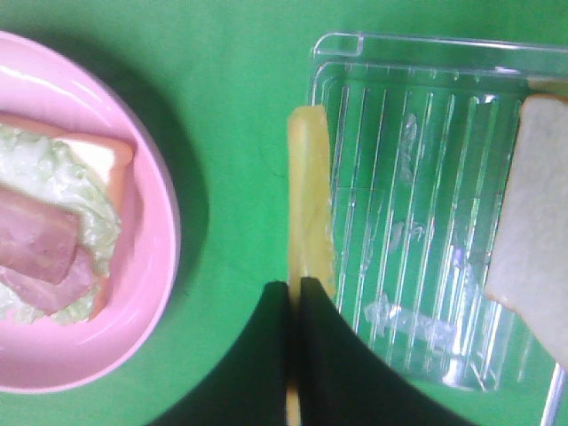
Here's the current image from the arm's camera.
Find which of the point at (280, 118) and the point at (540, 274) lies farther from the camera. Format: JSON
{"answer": "point at (280, 118)"}
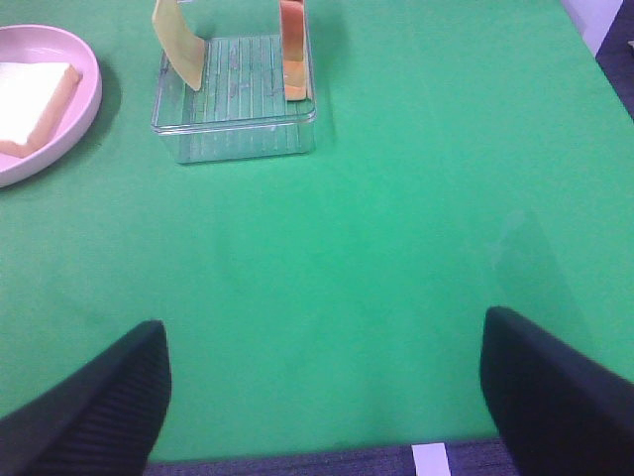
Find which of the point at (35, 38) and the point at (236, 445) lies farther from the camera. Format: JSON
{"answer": "point at (35, 38)"}
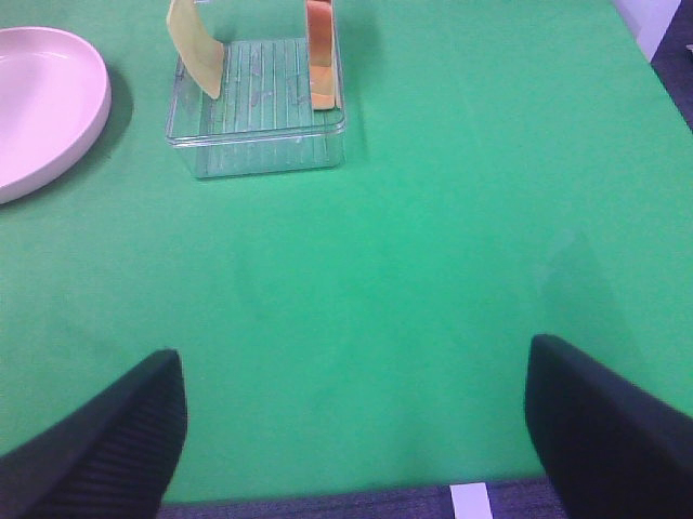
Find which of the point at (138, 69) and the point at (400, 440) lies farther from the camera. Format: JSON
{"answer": "point at (138, 69)"}
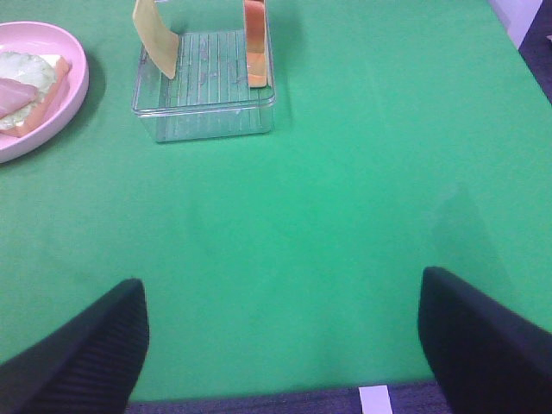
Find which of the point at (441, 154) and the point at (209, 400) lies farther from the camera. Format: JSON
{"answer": "point at (441, 154)"}
